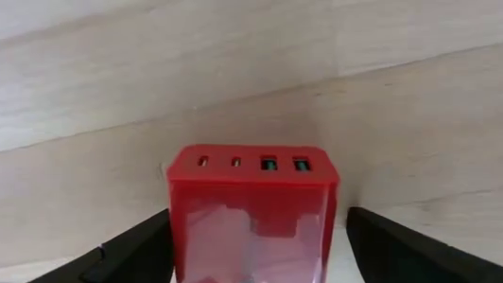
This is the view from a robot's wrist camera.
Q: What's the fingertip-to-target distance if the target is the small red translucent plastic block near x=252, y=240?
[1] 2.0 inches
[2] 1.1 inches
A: 2
